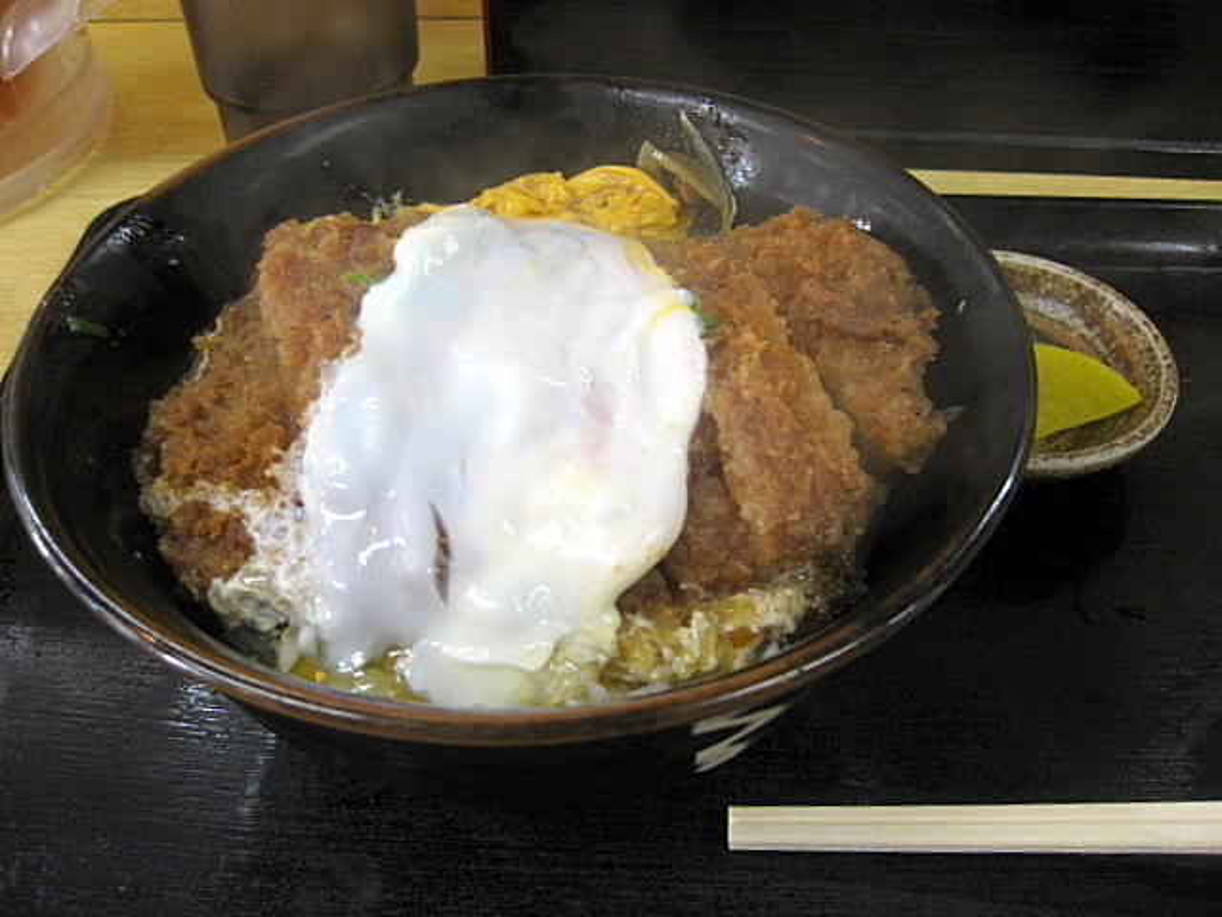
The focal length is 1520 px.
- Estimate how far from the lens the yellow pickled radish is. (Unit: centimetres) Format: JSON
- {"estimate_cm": 35.0}
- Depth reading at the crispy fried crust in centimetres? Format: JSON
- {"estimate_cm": 25.7}
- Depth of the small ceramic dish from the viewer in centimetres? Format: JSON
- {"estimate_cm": 36.5}
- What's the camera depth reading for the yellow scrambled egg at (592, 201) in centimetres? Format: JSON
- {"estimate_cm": 33.3}
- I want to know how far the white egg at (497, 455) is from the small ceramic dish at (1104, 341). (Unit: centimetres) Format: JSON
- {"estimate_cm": 17.7}
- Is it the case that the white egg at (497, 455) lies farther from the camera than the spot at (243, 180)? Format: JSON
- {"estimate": false}
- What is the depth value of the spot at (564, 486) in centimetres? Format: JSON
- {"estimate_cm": 25.5}
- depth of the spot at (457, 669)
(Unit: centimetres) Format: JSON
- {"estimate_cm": 25.3}
